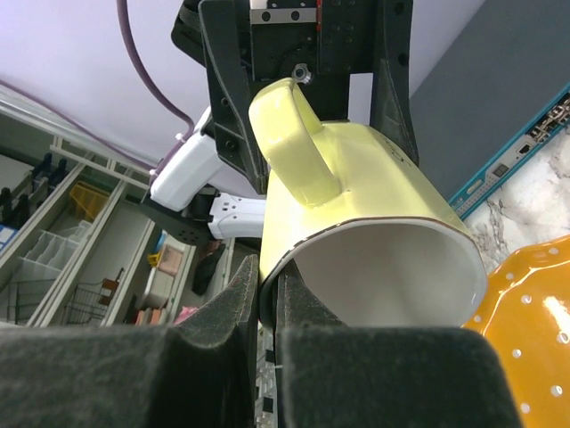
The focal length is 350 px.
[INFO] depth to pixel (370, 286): 164 mm
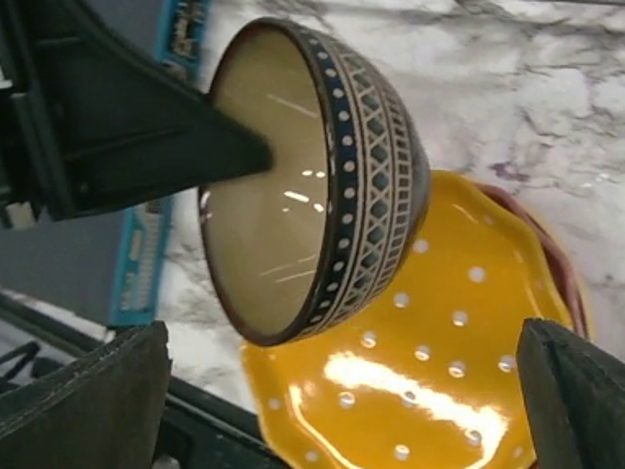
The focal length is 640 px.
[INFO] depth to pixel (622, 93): 349 mm
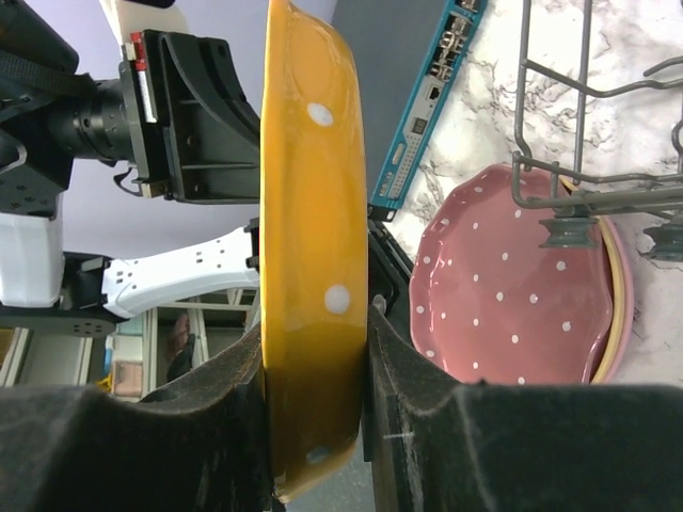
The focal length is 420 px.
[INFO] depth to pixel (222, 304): 2690 mm
